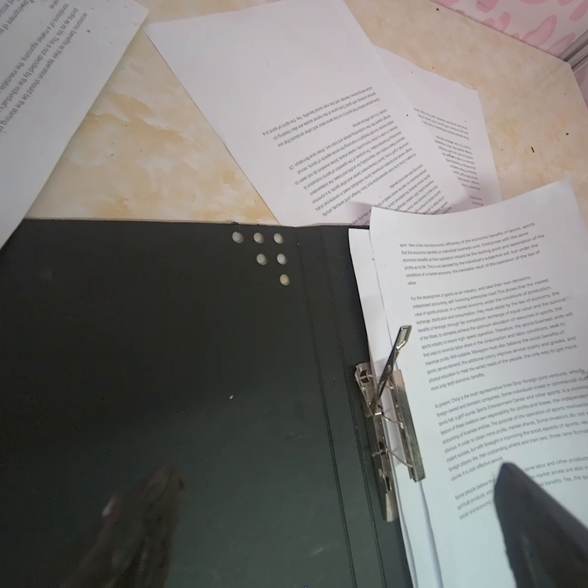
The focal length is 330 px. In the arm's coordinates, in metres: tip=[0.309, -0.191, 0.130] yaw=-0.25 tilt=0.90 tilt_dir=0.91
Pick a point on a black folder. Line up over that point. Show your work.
Black folder: pixel (126, 350)
Spot straight below the gripper: (239, 451)
Gap right in the picture ≈ -0.065 m
Gap up in the picture ≈ 0.050 m
Picture right, in the arm's axes = (cos(yaw), sin(yaw)) = (cos(-0.25), sin(-0.25)) = (0.969, -0.247)
Picture up, in the arm's axes = (-sin(yaw), cos(yaw)) = (0.247, 0.969)
Move = gap right × picture right + gap up × picture up = -0.065 × (0.969, -0.247) + 0.050 × (0.247, 0.969) = (-0.051, 0.065) m
New position = tip + move = (0.309, -0.191) + (-0.051, 0.065) = (0.258, -0.126) m
Length of the move = √((-0.051)² + 0.065²) = 0.083 m
Lined up to begin with (within 0.02 m)? 0.083 ≥ 0.02, so no
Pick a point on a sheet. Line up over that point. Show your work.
Sheet: pixel (280, 68)
Spot straight below the gripper: (239, 451)
Gap right in the picture ≈ 0.009 m
Gap up in the picture ≈ 0.286 m
Picture right, in the arm's axes = (cos(yaw), sin(yaw)) = (cos(-0.25), sin(-0.25)) = (0.969, -0.247)
Picture up, in the arm's axes = (-sin(yaw), cos(yaw)) = (0.247, 0.969)
Move = gap right × picture right + gap up × picture up = 0.009 × (0.969, -0.247) + 0.286 × (0.247, 0.969) = (0.079, 0.275) m
New position = tip + move = (0.309, -0.191) + (0.079, 0.275) = (0.388, 0.084) m
Length of the move = √(0.079² + 0.275²) = 0.286 m
Lined up to begin with (within 0.02 m)? 0.286 ≥ 0.02, so no
